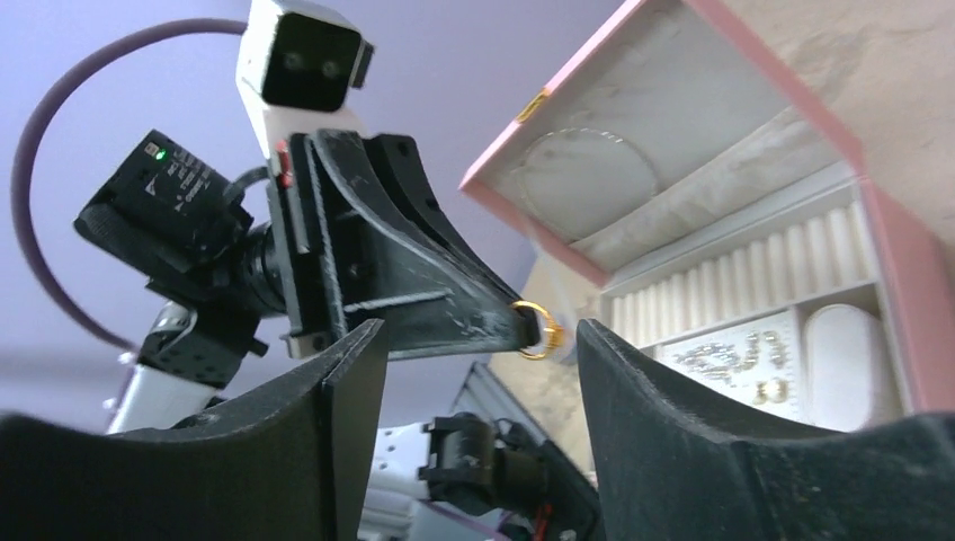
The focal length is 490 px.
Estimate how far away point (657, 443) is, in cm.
8.2
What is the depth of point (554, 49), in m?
0.755
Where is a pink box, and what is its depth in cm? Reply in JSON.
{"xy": [675, 154], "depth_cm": 34.4}
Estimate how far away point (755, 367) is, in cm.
30.8
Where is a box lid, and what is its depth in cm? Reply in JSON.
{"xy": [675, 124], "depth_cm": 32.5}
